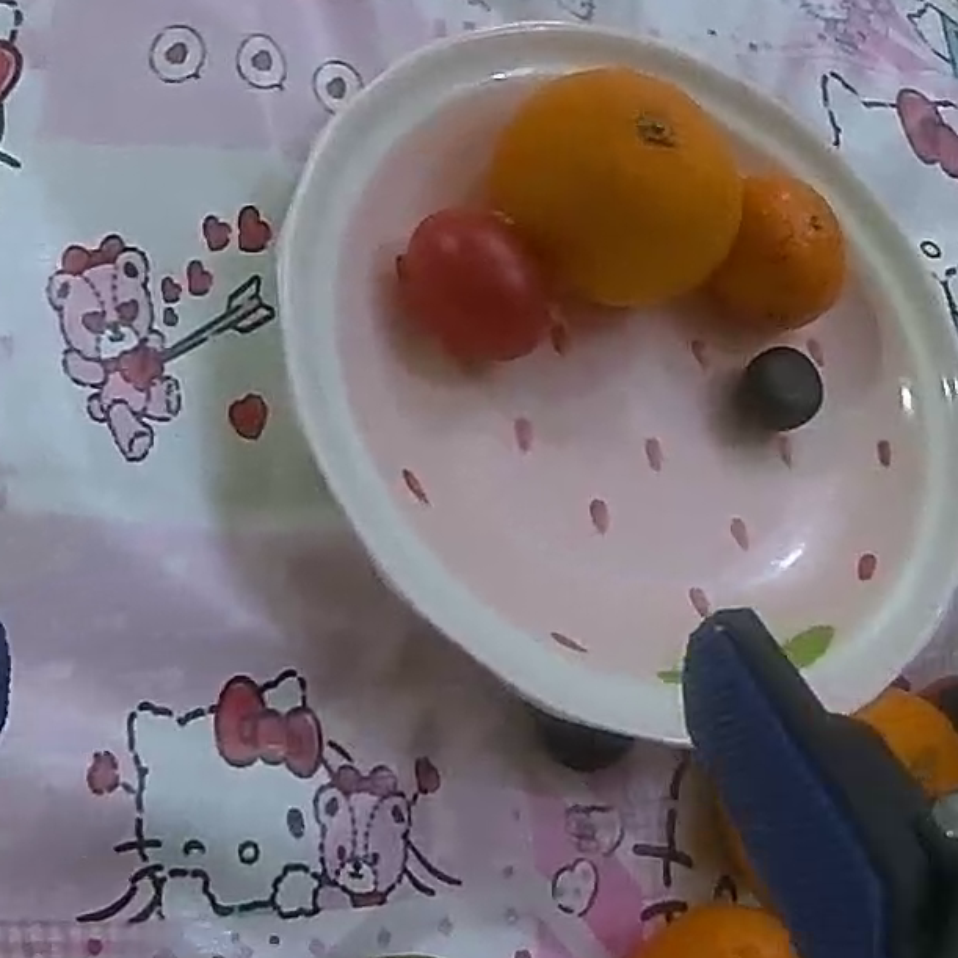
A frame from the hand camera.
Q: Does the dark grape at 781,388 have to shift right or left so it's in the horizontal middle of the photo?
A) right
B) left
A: B) left
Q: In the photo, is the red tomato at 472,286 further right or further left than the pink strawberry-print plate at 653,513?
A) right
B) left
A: B) left
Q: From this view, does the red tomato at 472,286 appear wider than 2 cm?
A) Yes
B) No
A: A) Yes
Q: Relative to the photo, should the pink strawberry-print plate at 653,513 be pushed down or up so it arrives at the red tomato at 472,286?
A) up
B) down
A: A) up
